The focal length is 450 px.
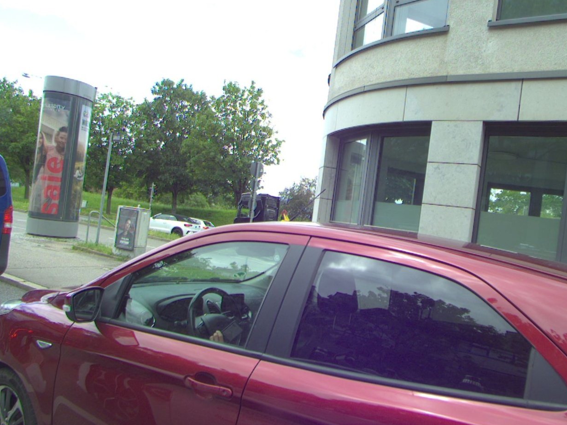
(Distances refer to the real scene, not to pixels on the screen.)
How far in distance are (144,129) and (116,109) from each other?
4.59 metres

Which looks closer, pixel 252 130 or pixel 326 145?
pixel 326 145

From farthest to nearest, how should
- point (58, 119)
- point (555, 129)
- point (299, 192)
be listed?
point (299, 192), point (58, 119), point (555, 129)

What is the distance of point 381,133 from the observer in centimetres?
636

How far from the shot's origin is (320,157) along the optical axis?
25.7ft

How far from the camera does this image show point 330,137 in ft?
24.3

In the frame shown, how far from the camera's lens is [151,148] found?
129 feet

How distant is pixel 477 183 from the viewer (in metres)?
5.22

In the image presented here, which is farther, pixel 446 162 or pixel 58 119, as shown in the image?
pixel 58 119

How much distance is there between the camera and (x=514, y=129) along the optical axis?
5145mm

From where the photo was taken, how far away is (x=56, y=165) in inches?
576

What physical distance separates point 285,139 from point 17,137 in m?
24.7

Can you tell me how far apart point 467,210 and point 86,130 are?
1331 centimetres

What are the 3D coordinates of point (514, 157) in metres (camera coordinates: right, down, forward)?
(3.99, -0.91, 7.62)

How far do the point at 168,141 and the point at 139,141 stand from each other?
157 inches

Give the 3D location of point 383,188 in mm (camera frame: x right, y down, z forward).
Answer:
(1418, -331, 6334)

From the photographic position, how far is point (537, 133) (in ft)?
16.5

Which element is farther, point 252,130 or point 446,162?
point 252,130

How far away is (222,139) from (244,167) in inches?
141

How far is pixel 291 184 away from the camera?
40.8m

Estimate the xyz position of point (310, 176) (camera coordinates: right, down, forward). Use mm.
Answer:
(2541, -3225, 42700)

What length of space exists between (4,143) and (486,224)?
150 ft

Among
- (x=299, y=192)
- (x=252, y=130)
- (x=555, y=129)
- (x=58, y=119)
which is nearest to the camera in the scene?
(x=555, y=129)
